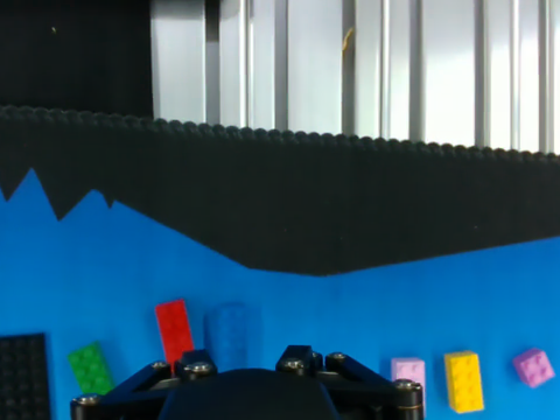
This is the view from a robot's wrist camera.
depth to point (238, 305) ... 30.5 centimeters
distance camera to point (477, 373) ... 31.4 centimeters
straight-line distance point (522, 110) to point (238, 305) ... 20.6 centimeters
